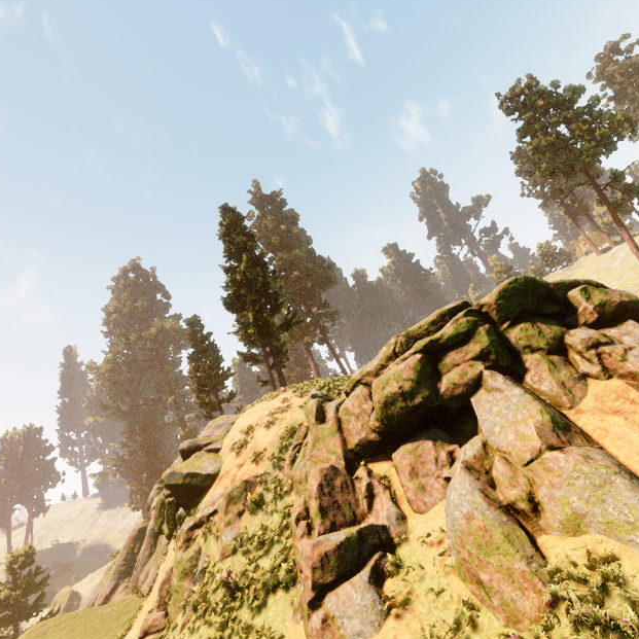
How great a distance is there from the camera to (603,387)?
25.6ft

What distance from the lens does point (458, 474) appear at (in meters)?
7.52

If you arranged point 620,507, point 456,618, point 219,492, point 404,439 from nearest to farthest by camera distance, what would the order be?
point 620,507 < point 456,618 < point 404,439 < point 219,492

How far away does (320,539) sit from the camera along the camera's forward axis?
782 centimetres

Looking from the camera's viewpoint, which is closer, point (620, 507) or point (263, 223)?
point (620, 507)

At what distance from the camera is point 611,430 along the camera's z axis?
7062 mm

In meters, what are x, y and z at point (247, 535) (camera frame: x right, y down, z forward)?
(-2.53, 7.57, 11.46)

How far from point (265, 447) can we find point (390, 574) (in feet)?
26.0

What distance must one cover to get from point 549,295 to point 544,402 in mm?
3706

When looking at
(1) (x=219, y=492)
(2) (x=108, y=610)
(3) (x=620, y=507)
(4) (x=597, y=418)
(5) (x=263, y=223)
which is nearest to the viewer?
(3) (x=620, y=507)

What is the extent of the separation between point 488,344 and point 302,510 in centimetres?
738

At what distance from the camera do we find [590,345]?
8178 millimetres

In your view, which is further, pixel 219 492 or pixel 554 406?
pixel 219 492

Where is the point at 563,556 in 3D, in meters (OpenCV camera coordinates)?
(3.87, 3.77, 5.18)

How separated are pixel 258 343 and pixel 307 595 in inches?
1094

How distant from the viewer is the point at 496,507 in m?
6.28

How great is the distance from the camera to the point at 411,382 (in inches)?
387

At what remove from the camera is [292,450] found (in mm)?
13112

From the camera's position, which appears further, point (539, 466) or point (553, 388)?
point (553, 388)

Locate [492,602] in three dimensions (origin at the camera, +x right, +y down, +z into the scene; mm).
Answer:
(2890, 4745, 5456)

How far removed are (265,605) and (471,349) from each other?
9.13m

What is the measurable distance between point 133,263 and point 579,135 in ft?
264

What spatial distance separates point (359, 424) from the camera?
37.1 ft
